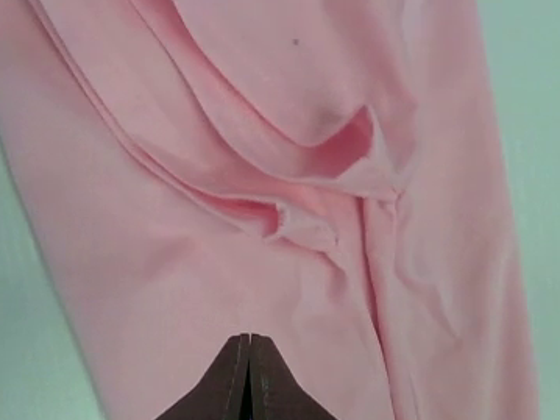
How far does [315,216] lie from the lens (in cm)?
28.2

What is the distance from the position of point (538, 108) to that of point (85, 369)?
26.2 cm

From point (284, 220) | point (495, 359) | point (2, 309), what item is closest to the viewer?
point (2, 309)

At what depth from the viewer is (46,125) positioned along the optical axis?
0.236 m

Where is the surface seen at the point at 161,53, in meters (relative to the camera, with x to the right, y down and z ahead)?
(-0.049, -0.063, 0.256)

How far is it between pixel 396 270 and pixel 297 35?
11.8 cm

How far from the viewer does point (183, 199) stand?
0.259 m

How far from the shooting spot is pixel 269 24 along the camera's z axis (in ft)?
0.898

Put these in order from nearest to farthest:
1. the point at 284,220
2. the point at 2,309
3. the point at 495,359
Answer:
the point at 2,309 → the point at 284,220 → the point at 495,359

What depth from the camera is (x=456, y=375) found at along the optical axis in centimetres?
31.1

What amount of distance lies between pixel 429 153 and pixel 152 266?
0.479 feet

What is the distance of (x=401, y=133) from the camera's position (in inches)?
11.80

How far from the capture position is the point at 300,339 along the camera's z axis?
277 mm

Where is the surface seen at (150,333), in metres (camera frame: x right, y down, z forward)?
(-0.054, 0.051, 0.250)

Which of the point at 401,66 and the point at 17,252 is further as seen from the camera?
the point at 401,66

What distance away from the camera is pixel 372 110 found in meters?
0.292

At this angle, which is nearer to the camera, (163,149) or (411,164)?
(163,149)

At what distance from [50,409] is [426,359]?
0.589 ft

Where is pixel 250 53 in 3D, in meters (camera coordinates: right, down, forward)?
(-0.013, -0.066, 0.270)

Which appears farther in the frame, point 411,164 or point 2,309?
point 411,164

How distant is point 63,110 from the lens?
0.785 feet

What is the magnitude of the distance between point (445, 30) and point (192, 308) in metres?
0.182

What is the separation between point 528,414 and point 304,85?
0.711 feet
